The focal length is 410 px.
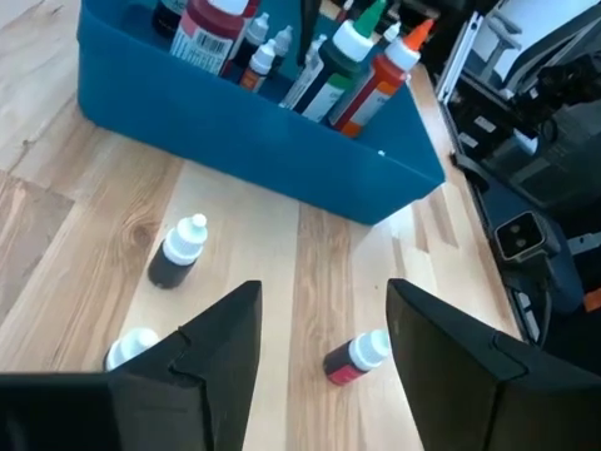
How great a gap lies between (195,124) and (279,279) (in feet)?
0.35

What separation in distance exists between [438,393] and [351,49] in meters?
0.27

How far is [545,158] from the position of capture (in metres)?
1.90

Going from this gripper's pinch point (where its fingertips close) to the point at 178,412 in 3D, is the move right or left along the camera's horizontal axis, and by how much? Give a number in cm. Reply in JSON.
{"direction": "left", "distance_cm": 2.3}

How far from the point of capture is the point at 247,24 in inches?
10.29

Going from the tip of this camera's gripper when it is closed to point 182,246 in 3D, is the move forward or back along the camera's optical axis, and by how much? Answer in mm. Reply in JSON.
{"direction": "forward", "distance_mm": 75}

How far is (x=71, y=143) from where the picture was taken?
226 mm

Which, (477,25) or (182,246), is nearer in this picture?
(182,246)

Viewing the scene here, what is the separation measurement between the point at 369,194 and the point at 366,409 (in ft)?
0.49

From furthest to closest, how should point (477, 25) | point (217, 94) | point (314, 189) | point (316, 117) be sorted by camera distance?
point (477, 25) > point (316, 117) > point (314, 189) > point (217, 94)

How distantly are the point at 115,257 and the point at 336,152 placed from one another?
14.8cm

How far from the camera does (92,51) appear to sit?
205 millimetres

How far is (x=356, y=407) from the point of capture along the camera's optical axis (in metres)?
0.23

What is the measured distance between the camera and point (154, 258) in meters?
0.20

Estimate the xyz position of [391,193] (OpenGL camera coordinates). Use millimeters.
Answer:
(67, 24, -304)

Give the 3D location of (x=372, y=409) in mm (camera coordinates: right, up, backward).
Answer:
(42, -107, -235)

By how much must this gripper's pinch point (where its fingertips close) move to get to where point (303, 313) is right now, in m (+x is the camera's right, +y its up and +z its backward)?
(-0.006, -0.034, -0.139)

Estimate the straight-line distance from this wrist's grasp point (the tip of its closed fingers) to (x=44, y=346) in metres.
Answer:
0.13

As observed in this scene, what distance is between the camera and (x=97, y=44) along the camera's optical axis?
0.661 feet

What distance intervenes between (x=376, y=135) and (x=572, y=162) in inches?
73.16

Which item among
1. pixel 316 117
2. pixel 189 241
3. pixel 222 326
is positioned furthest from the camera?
pixel 316 117

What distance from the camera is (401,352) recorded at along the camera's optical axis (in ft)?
0.31

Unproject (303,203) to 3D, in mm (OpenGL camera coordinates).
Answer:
(2, 17, -312)

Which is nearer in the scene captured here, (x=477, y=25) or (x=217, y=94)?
(x=217, y=94)

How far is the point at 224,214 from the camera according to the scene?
260 mm

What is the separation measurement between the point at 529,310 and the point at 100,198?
15.18 inches

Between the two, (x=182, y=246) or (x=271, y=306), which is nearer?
(x=182, y=246)
